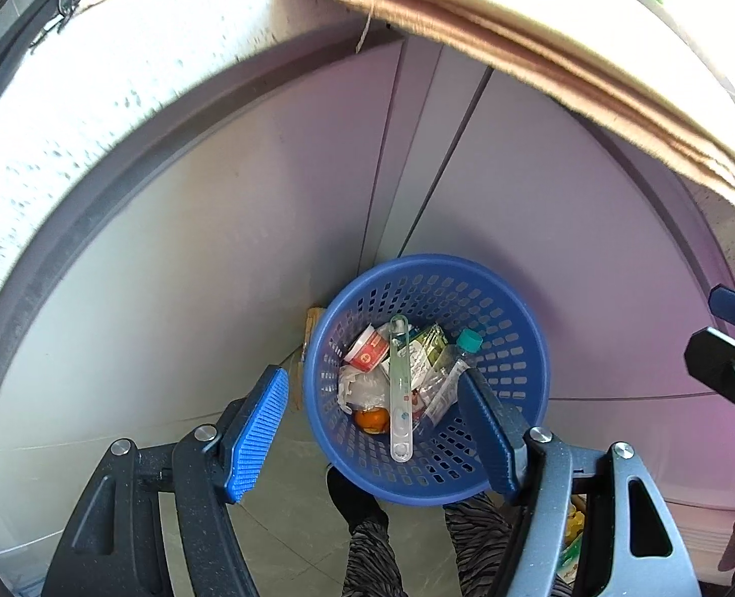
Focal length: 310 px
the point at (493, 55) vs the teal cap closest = The point at (493, 55).
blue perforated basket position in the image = (511, 327)
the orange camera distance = 449 millimeters.
